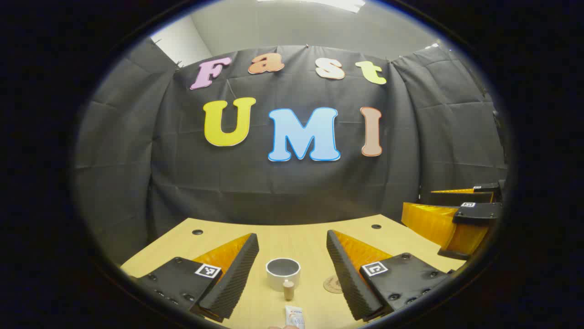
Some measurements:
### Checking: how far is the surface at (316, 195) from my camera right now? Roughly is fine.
In camera coordinates, the surface at (316, 195) has a depth of 62cm.

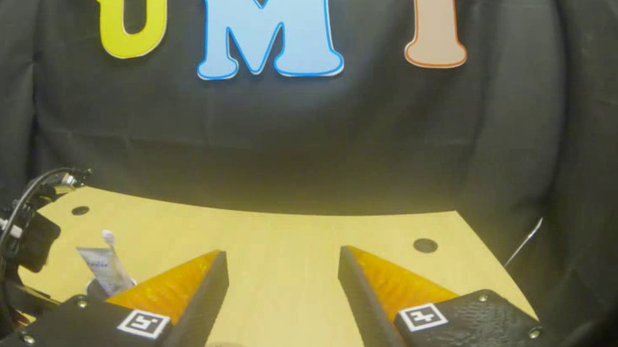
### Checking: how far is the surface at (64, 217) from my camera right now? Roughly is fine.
In camera coordinates, the surface at (64, 217) has a depth of 49cm.

